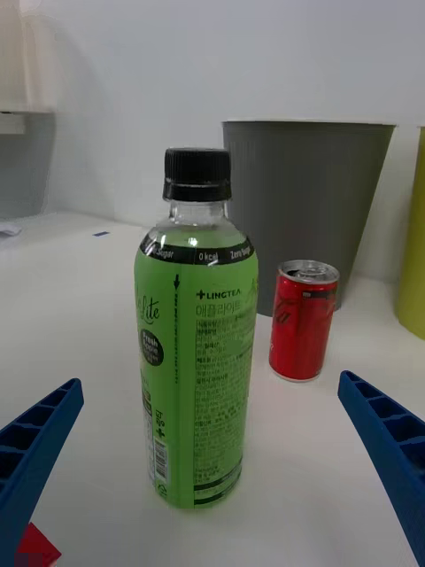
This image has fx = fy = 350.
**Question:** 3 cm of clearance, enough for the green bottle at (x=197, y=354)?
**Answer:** no

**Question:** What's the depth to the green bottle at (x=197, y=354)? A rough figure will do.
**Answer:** 16 cm

